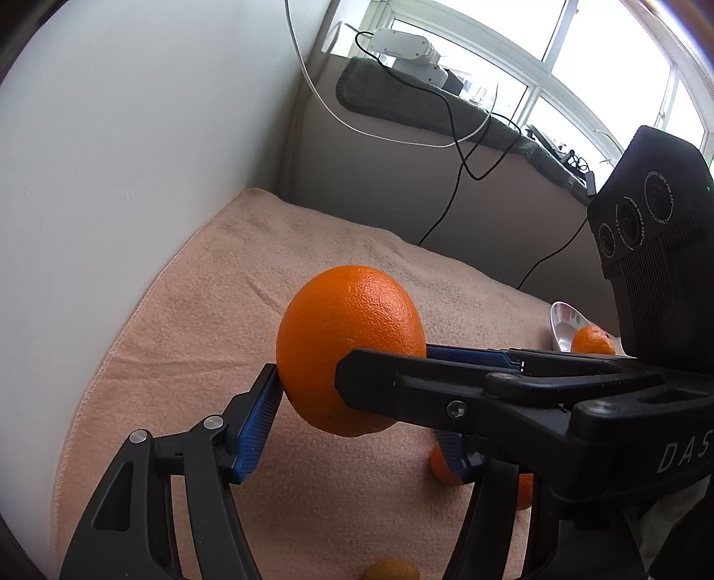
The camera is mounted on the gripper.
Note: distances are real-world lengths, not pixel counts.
dist the spot at column 398, row 392 to the spot at column 287, row 411 = 10cm
estimated depth of the spot at column 583, row 304 = 52cm
depth of the spot at column 338, row 109 = 33cm
